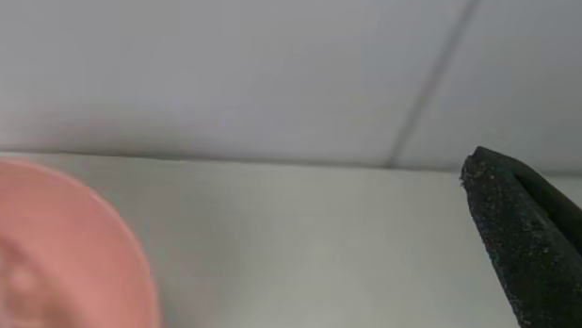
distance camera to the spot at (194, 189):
34 centimetres.
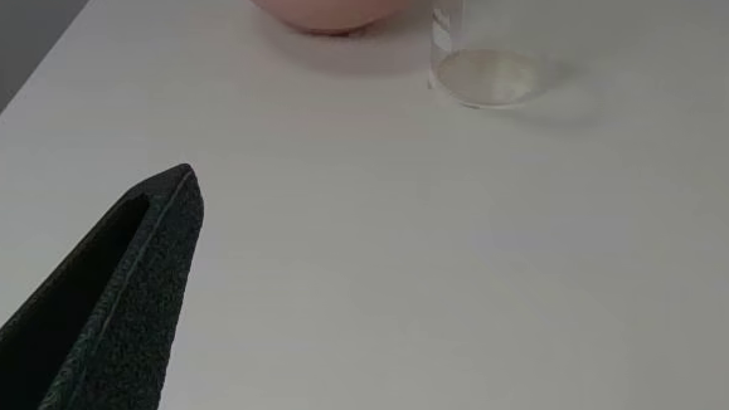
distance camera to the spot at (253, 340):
37 centimetres.
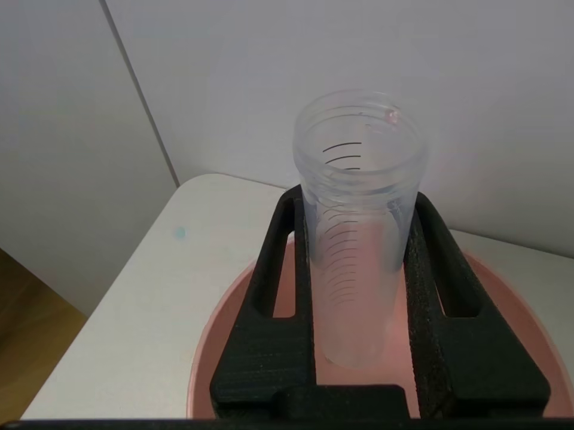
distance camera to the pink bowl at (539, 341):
15 centimetres.
